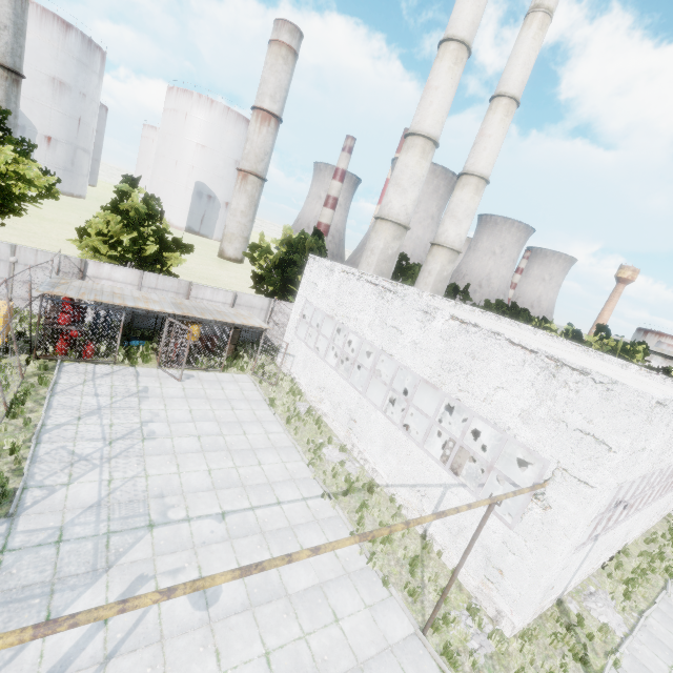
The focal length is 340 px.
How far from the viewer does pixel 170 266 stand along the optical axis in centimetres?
2231

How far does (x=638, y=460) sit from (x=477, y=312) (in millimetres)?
25538

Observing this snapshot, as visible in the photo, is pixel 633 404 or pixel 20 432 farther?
pixel 20 432

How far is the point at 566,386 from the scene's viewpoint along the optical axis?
9.44 m

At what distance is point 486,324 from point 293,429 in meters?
16.6

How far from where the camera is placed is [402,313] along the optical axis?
14.8 metres

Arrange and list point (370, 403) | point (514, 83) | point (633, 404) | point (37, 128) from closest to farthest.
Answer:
1. point (633, 404)
2. point (370, 403)
3. point (514, 83)
4. point (37, 128)

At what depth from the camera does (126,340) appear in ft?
62.5

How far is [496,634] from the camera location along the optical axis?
9430 mm

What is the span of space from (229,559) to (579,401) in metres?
10.5

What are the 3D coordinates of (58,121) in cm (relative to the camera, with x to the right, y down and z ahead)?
(-6163, -4765, 7456)

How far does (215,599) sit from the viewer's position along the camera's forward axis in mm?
8164

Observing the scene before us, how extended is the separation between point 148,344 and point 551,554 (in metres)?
20.4

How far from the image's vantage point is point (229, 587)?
8.53m

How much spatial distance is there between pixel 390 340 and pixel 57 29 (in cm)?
10204

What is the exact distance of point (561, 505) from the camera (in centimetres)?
917

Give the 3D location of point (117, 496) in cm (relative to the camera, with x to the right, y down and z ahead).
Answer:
(-647, 474, 994)

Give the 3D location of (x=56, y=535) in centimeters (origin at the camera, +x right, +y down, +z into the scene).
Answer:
(-697, 496, 838)

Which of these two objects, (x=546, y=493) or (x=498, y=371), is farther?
(x=498, y=371)

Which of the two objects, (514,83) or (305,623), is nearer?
(305,623)

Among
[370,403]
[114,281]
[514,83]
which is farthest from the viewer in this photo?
[514,83]

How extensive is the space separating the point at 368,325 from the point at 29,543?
13.5 meters

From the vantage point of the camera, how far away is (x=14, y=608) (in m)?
6.82
